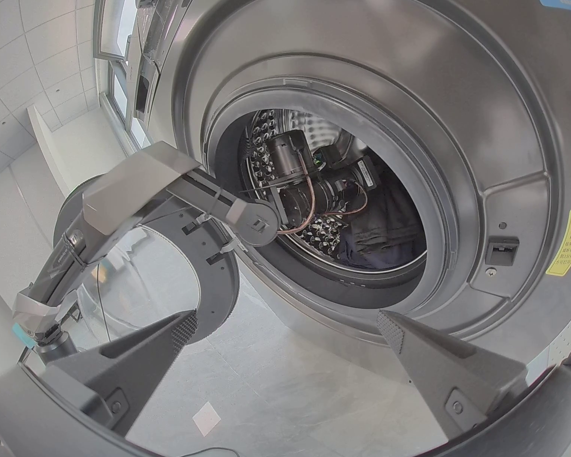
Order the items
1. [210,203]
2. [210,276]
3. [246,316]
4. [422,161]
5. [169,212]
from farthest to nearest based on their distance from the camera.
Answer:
[246,316] > [210,276] > [169,212] > [210,203] > [422,161]

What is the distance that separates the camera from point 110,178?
0.16m

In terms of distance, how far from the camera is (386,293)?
24.3cm

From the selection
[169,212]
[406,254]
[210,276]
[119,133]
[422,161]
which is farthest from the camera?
[119,133]

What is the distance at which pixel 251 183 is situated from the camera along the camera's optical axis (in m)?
0.34

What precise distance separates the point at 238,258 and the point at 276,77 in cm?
36.4

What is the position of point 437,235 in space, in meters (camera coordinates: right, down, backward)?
(0.104, 0.006, -0.114)

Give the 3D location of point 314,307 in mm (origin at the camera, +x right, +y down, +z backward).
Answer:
(54, 145, -344)

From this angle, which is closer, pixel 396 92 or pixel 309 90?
pixel 396 92

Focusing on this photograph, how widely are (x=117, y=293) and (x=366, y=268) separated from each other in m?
0.51

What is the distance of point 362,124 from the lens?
0.10 metres

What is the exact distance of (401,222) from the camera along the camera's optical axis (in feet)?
0.88

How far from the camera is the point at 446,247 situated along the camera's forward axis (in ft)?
0.37

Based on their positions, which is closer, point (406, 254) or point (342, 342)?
point (406, 254)

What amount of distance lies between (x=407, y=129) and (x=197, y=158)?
27.5cm

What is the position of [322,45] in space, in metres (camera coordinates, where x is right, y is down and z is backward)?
(0.022, -0.105, -0.083)

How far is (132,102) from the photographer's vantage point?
25.7 cm

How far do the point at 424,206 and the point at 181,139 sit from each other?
12.21 inches

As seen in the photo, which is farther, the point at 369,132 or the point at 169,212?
the point at 169,212

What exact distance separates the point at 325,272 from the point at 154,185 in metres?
0.30

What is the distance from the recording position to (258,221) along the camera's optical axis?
230mm

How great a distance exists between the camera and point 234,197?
22.2 centimetres

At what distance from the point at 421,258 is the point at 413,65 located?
22.4 centimetres
